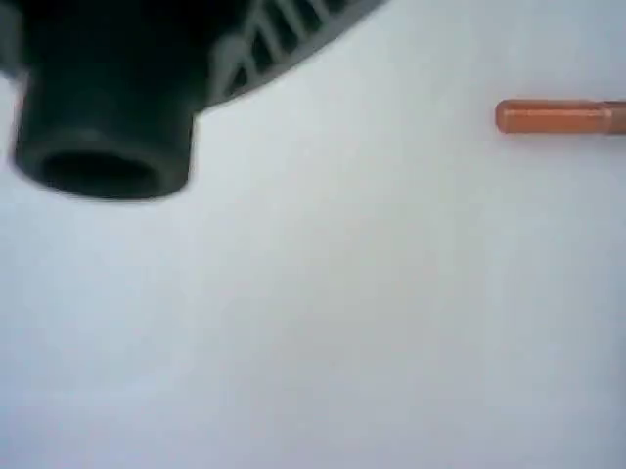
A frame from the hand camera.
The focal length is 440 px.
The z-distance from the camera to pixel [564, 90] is 0.257 m.
